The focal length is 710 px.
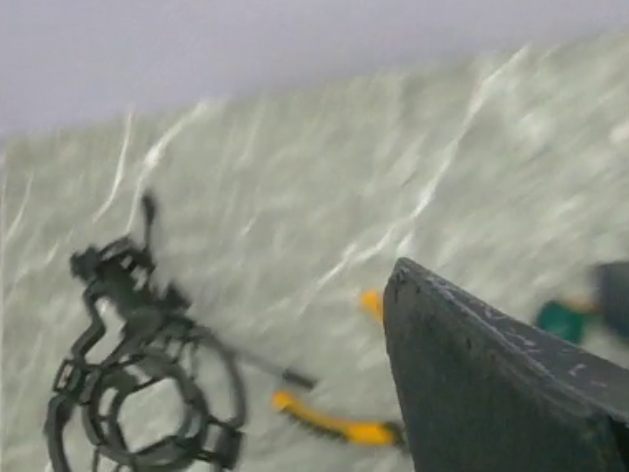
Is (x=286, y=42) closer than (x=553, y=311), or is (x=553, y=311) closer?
(x=553, y=311)

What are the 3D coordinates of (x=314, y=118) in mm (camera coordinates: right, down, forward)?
(-2, -98, 593)

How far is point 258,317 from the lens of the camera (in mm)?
542

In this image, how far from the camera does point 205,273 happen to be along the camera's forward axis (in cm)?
55.4

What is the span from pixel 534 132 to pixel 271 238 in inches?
8.65

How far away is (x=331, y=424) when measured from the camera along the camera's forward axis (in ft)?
1.647

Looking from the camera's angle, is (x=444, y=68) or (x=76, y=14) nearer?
(x=76, y=14)

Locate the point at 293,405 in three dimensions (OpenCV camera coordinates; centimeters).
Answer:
(-1.7, 11.6, 50.5)

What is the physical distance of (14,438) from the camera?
0.518 metres

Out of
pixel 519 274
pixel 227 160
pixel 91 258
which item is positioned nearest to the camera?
pixel 91 258

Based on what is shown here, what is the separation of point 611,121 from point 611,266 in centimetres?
15.1

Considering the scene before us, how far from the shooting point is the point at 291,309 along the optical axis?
543 millimetres

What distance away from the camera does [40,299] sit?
552mm

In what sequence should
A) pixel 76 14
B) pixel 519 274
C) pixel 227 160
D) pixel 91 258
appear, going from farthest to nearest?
pixel 227 160 > pixel 519 274 > pixel 76 14 > pixel 91 258

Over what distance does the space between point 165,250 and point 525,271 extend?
269mm

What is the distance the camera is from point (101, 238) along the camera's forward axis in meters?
0.566

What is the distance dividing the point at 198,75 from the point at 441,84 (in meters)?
0.198

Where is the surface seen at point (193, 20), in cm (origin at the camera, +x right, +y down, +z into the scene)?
(-8.8, -15.7, 50.4)

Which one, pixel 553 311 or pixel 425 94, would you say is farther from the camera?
pixel 425 94

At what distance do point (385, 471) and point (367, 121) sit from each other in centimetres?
26.6

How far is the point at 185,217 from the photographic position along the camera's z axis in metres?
0.569

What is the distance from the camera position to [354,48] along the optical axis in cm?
57.2

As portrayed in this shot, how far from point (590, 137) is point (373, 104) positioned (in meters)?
0.165
